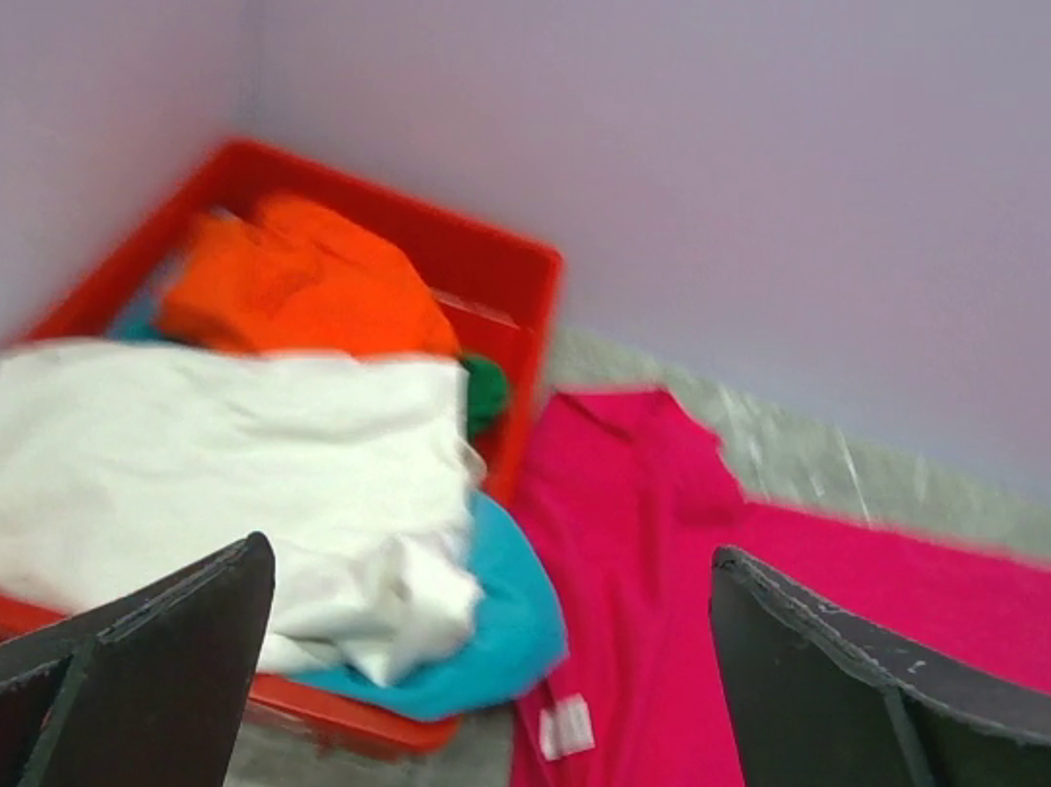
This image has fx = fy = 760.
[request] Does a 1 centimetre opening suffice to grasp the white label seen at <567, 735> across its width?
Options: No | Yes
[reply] No
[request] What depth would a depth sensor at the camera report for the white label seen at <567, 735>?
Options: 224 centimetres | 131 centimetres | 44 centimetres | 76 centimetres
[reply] 44 centimetres
